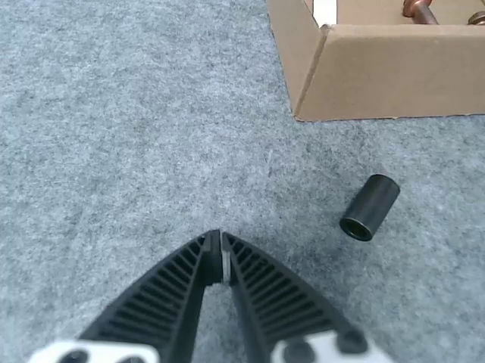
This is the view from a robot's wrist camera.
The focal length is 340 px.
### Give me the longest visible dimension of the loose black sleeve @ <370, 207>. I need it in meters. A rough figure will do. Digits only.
0.04

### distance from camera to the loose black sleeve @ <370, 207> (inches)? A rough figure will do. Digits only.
7

